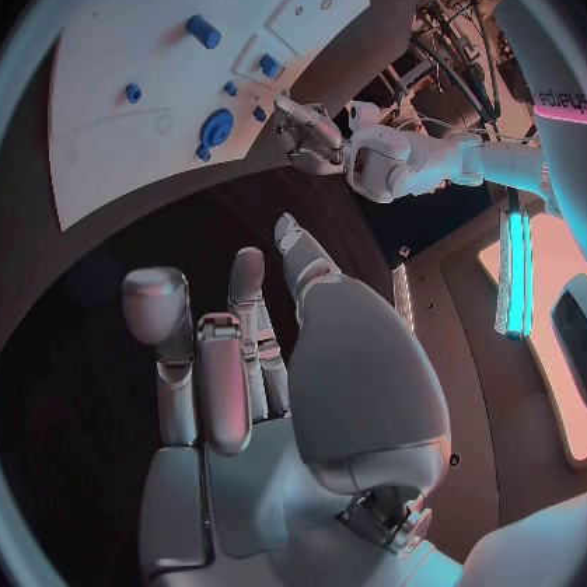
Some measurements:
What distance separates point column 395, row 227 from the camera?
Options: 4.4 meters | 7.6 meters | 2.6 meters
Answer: 2.6 meters
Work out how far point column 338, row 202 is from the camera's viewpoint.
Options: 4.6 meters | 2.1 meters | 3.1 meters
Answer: 2.1 meters
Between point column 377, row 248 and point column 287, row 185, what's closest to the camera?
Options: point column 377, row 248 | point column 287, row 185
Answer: point column 287, row 185
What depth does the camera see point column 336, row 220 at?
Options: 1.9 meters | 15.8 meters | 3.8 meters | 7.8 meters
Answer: 1.9 meters
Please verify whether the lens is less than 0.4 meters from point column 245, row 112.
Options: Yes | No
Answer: Yes
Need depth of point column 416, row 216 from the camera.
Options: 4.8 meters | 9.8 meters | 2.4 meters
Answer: 2.4 meters
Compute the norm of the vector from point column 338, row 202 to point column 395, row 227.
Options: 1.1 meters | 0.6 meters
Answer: 1.1 meters
